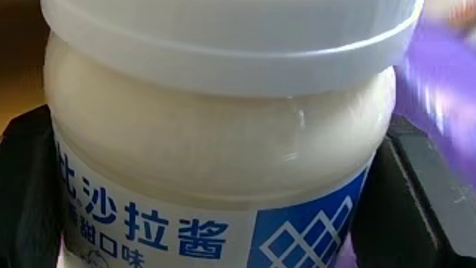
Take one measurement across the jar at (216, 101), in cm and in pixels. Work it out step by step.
Real size ≈ 4.5 cm
Endpoints: (45, 66), (383, 137)
Apparent size = sqrt((383 - 45)^2 + (137 - 66)^2) = 345 px
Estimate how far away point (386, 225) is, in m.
0.083
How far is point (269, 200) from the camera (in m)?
0.071
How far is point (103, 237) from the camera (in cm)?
8.2
